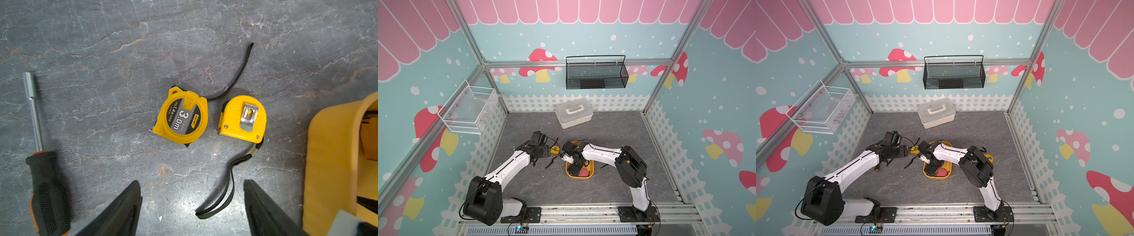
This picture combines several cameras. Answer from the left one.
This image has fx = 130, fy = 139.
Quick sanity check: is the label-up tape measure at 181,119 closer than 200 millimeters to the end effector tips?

Yes

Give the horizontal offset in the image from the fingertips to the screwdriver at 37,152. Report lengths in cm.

18.3 centimeters to the left

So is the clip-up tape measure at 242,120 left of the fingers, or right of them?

Right

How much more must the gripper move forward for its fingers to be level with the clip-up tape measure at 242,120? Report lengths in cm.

8.3 centimeters

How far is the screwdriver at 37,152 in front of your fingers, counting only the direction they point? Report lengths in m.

0.059 meters

